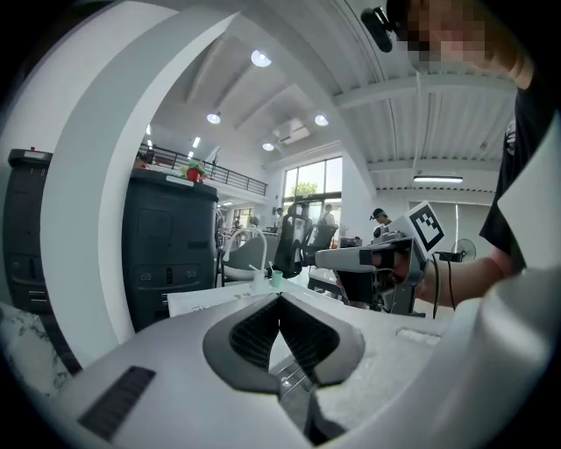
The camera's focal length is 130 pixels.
[request] Let me know the depth of point x=161, y=217. (Unit: inches)
[reply] 19.8 inches
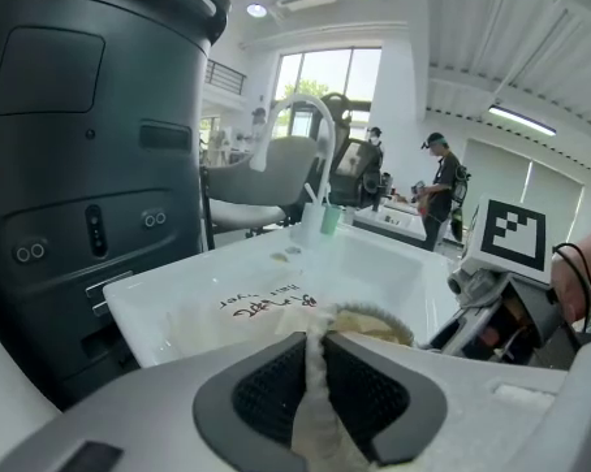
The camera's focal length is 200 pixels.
[request] Let me know the depth of point x=352, y=169. (Unit: inches)
[reply] 69.1 inches
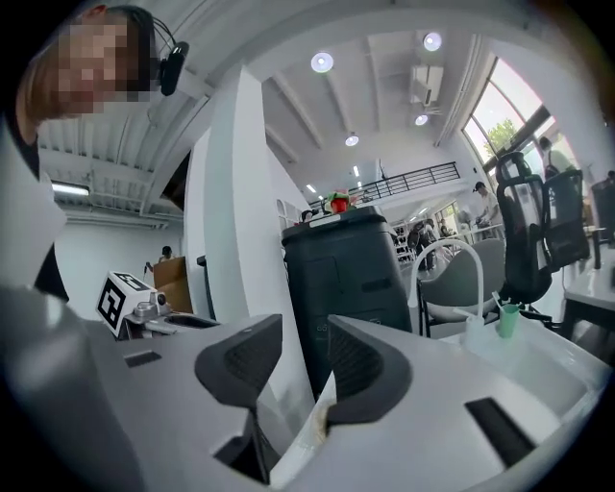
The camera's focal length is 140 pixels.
[request] Let me know the depth of point x=259, y=276. (Unit: inches)
[reply] 19.2 inches
